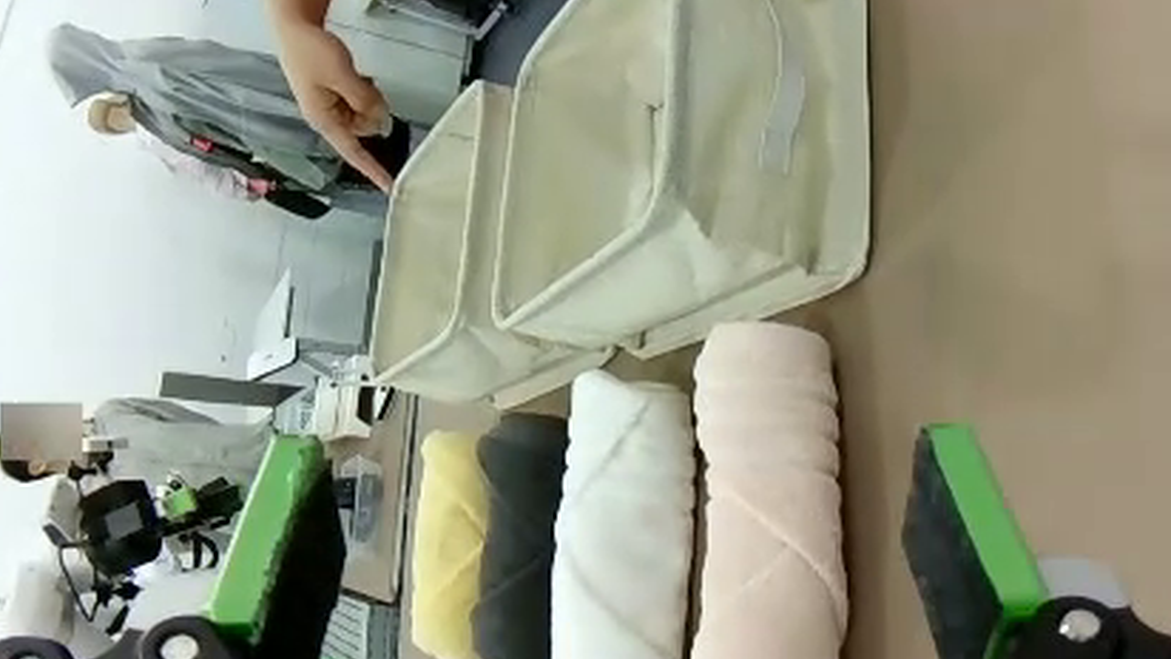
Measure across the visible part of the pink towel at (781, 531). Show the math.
Real span ~ 7.1 cm
Edges: (704, 530), (843, 532)
Span in pixels = sqrt((843 - 704)**2 + (532 - 530)**2) = 139 px
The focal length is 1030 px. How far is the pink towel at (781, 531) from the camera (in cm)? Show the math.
Depth = focal length * real span / span in pixels = 1030 * 7.1 / 139 = 52.6 cm
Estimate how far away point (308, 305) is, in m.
4.58
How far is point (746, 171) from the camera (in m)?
0.53
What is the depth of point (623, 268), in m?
0.56
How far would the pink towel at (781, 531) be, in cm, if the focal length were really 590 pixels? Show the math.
Depth = focal length * real span / span in pixels = 590 * 7.1 / 139 = 30.1 cm
